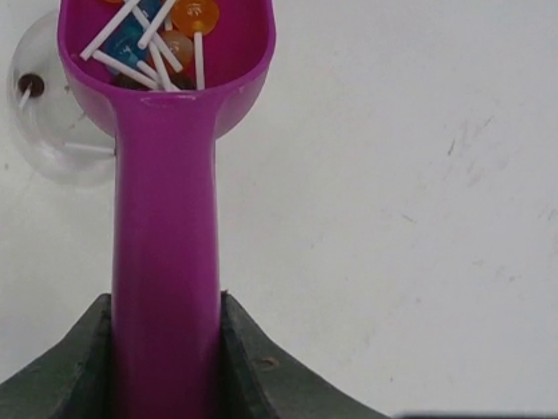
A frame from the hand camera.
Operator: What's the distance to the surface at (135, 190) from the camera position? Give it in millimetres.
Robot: 124
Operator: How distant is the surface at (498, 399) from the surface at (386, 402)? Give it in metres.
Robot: 0.093
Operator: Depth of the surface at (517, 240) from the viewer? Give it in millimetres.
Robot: 468
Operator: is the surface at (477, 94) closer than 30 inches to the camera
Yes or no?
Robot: yes
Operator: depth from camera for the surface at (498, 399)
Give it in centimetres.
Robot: 43.6
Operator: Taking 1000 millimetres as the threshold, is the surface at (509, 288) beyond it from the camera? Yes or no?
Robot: no
